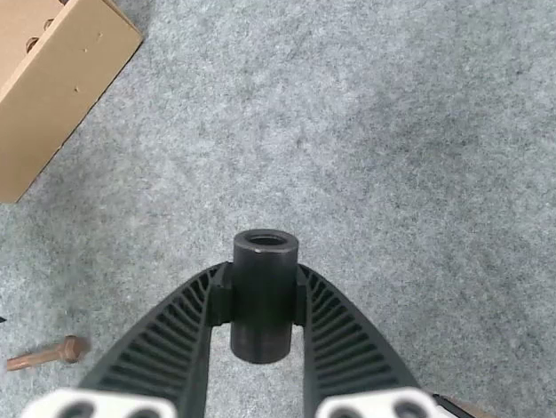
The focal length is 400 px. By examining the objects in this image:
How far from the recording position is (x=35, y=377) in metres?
0.320

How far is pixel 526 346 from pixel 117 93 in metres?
0.347

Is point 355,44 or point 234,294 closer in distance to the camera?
point 234,294

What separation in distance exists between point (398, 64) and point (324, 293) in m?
0.213

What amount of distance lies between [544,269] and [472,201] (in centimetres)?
5.5

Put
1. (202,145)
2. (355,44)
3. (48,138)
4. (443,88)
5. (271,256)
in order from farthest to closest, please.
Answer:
(48,138), (202,145), (355,44), (443,88), (271,256)

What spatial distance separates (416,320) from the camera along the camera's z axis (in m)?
0.247

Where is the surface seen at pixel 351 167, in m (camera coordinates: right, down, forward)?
(0.050, -0.028, 0.274)

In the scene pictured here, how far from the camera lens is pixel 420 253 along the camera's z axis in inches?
9.96

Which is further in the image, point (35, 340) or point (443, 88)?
point (35, 340)

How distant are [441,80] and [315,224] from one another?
0.127m

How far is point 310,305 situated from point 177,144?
9.27 inches

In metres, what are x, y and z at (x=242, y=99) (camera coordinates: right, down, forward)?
(-0.027, -0.084, 0.306)

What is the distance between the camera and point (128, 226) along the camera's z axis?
1.041ft

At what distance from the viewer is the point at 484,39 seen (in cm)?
26.1

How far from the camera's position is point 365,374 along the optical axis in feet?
0.277

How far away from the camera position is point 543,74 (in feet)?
0.814

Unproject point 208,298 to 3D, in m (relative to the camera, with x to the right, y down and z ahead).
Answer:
(-0.020, 0.025, 0.115)

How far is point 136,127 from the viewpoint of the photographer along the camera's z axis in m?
0.330

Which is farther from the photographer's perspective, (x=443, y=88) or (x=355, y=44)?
(x=355, y=44)

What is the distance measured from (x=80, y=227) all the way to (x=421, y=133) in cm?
27.2

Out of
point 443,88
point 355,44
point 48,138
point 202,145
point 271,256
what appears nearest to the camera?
point 271,256

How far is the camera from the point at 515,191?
243 mm
